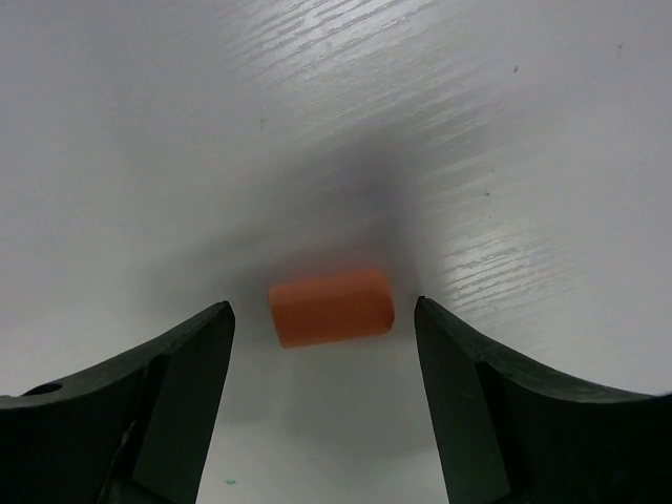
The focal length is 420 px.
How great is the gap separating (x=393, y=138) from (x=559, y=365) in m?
0.112

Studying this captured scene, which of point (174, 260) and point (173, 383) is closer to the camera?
point (173, 383)

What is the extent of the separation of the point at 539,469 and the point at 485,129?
4.19 inches

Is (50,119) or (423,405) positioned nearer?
(50,119)

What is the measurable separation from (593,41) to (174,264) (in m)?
0.160

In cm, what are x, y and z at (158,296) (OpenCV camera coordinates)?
(-7.0, 1.6, 16.2)

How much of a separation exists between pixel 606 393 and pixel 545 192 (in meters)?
0.091

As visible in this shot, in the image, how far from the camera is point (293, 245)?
0.500 ft

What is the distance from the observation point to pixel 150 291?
16.1 cm

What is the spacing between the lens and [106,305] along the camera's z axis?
0.164 metres

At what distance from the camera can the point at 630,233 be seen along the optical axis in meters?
0.146

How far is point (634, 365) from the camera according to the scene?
6.46 inches

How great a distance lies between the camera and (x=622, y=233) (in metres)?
0.146

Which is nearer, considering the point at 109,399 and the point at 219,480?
the point at 109,399

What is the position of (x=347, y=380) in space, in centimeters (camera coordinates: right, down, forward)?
(0.4, 5.2, 17.1)

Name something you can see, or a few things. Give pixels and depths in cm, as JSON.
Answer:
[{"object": "small orange eraser", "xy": [331, 307], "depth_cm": 14.3}, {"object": "table", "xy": [159, 126], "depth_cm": 14.0}]

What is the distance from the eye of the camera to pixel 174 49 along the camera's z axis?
132mm

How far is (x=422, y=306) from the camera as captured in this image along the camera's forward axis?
0.435 ft
